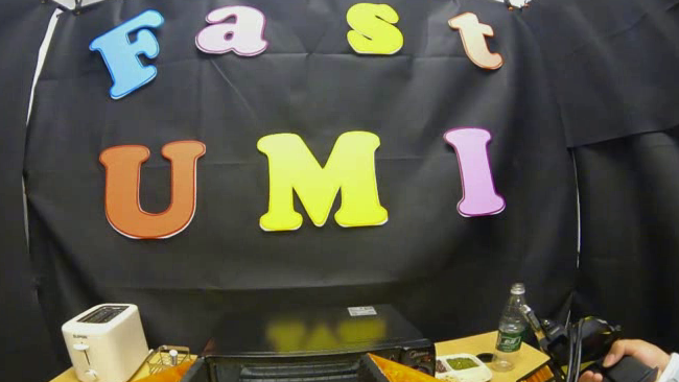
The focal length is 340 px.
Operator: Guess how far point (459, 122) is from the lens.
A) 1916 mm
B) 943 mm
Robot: B)
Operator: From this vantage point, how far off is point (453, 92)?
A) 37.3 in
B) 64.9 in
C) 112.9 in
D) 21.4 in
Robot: A)
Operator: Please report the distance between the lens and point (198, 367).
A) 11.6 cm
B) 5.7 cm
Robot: A)
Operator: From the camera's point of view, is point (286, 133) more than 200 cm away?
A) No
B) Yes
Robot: A)
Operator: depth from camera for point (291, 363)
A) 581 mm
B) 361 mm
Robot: B)
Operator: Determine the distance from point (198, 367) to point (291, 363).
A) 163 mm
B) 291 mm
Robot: B)
